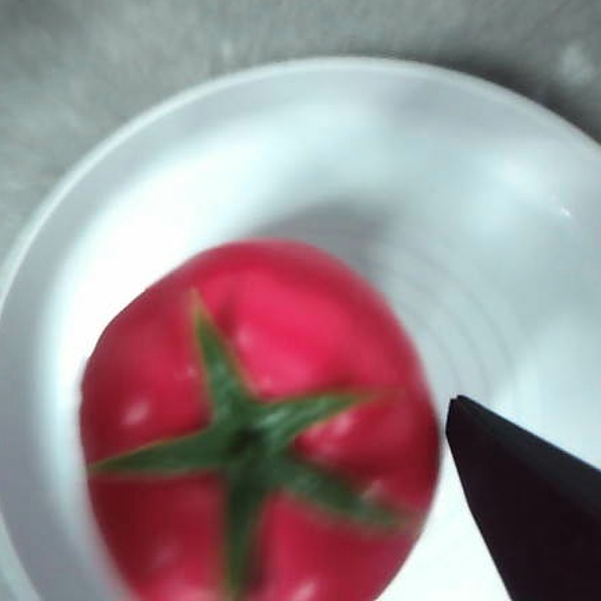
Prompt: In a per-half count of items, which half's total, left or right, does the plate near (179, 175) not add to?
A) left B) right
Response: B

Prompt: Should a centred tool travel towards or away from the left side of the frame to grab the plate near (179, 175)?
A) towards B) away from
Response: A

